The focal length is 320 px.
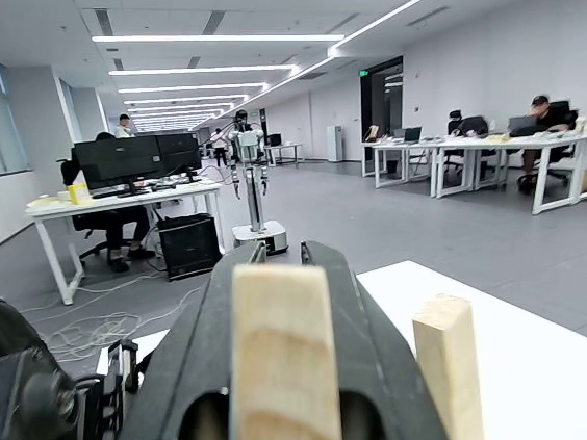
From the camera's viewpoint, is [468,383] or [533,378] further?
[533,378]

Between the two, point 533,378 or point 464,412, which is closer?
point 464,412

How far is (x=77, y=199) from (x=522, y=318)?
2.682 m

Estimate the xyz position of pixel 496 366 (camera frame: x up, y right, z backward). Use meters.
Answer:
(-0.198, 0.274, -0.426)

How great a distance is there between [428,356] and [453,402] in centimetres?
2.3

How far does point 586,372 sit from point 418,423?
17.76 inches

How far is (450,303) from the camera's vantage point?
17.3 cm

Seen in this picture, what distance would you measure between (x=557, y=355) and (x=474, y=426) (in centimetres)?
38.8

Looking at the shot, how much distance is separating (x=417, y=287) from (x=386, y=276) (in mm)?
77

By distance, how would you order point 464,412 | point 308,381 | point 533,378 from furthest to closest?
point 533,378 > point 464,412 > point 308,381

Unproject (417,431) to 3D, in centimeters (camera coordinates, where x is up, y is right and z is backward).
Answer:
(-7.3, 4.3, -10.7)

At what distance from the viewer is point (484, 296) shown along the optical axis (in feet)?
1.931

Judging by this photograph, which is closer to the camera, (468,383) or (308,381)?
(308,381)

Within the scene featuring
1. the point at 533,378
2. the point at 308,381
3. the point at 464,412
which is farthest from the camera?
the point at 533,378

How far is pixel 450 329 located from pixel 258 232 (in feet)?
9.169

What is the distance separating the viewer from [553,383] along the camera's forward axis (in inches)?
15.34

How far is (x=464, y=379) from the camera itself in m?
0.159

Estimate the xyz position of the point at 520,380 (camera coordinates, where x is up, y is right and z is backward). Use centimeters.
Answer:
(-20.3, 28.8, -40.0)

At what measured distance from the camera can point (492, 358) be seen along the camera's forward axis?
441 mm

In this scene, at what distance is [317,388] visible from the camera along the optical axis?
0.110 m

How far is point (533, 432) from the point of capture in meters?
0.331

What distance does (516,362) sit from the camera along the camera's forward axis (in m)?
0.428

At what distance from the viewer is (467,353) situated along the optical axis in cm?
16.2
